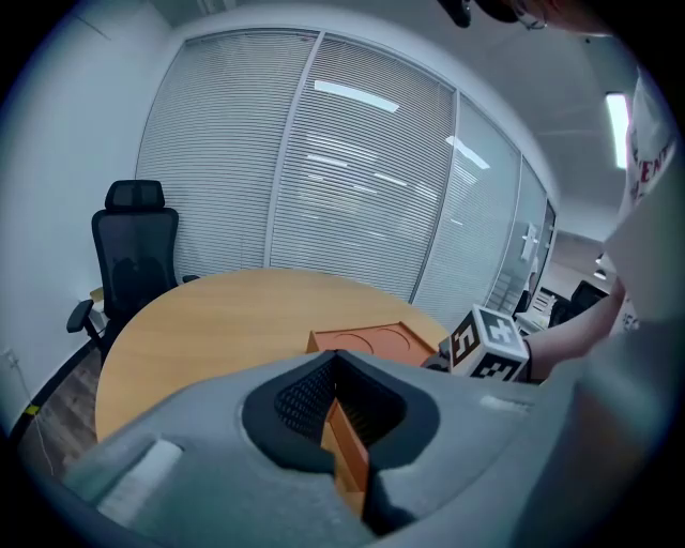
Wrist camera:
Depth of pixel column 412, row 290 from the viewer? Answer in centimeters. 119.8 cm.
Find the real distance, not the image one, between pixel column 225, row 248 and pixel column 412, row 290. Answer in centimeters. 133.3 cm.
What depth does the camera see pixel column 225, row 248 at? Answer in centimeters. 84.4 cm.
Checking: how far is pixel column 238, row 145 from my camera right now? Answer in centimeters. 66.8 cm.
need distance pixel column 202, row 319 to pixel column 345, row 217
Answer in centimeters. 82.9 cm.
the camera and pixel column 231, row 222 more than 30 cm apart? Yes.
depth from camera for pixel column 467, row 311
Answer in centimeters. 144.8 cm.
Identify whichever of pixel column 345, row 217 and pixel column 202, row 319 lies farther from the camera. Pixel column 345, row 217.
